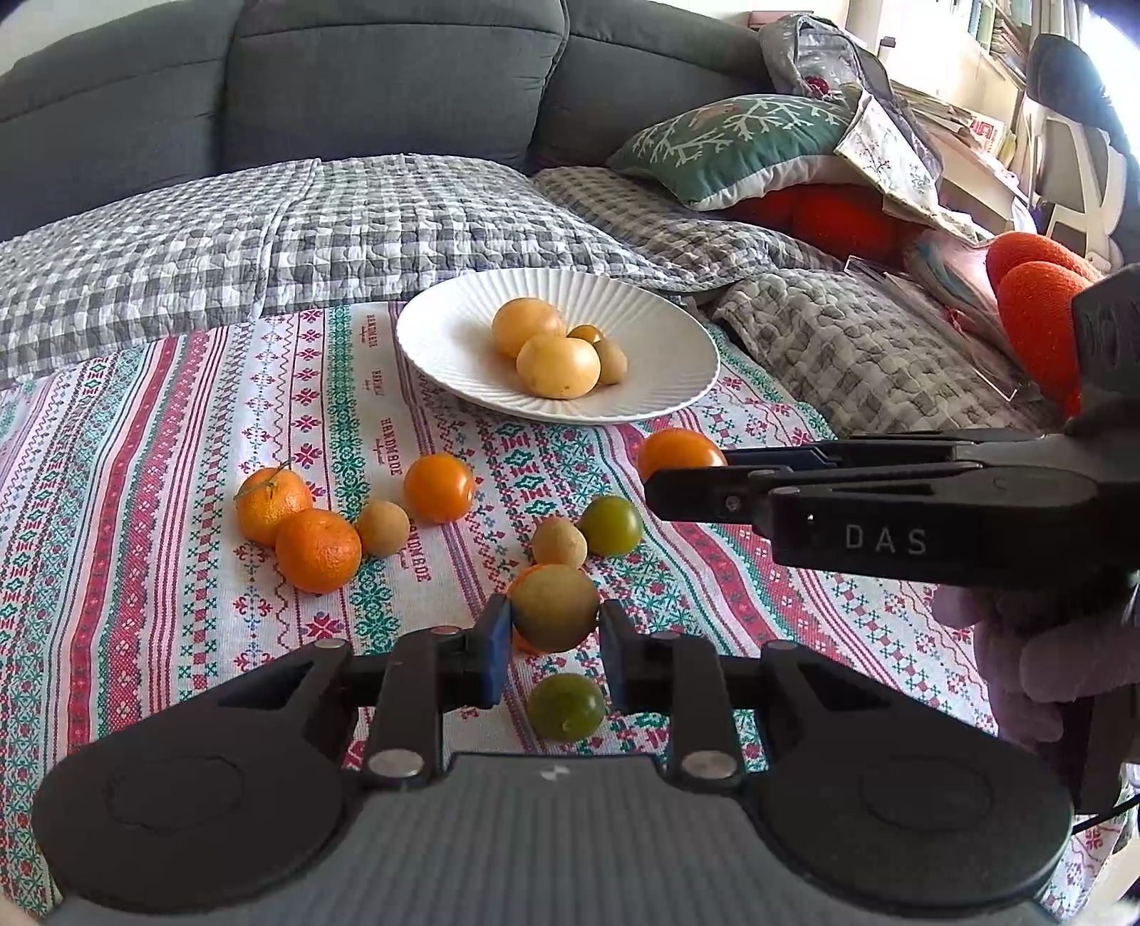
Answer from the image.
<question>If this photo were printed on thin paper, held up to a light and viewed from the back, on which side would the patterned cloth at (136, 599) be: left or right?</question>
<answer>right</answer>
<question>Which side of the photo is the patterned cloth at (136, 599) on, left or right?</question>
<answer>left</answer>
